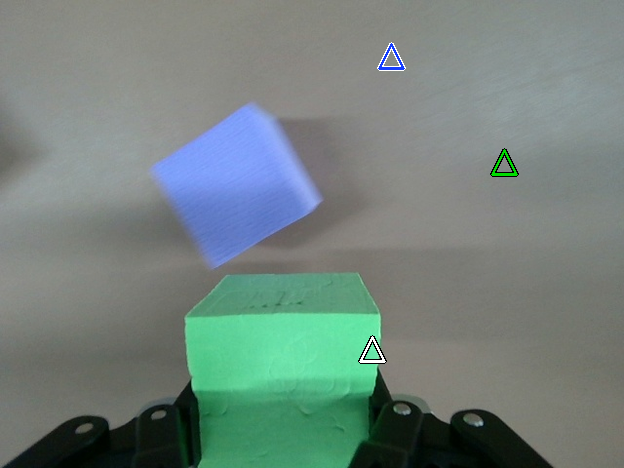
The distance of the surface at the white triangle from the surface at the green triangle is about 6.5 inches.
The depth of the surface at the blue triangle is 8.7 inches.
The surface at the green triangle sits 8.9 inches from the camera.
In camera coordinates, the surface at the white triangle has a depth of 4.6 inches.
